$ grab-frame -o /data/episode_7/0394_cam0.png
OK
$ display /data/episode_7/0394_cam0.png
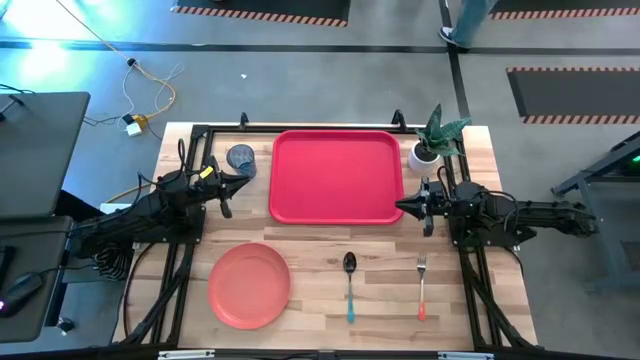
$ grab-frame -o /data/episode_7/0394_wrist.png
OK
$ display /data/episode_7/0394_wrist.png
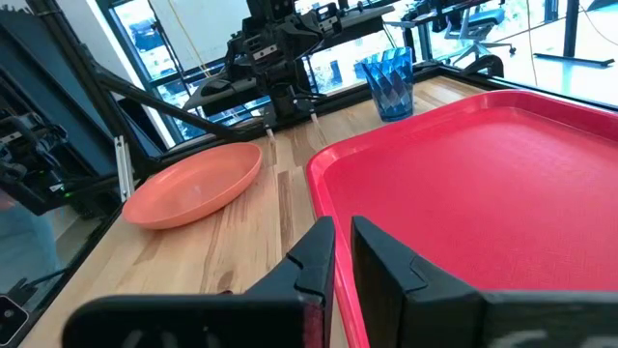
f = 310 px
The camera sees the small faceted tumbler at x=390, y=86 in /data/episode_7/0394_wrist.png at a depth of 55.6 cm.
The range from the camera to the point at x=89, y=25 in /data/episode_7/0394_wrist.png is 287.6 cm.
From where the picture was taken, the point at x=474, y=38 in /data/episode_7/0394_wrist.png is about 331.2 cm away.
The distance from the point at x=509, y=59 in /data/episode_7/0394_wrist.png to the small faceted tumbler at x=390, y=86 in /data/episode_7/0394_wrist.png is 334.4 cm.
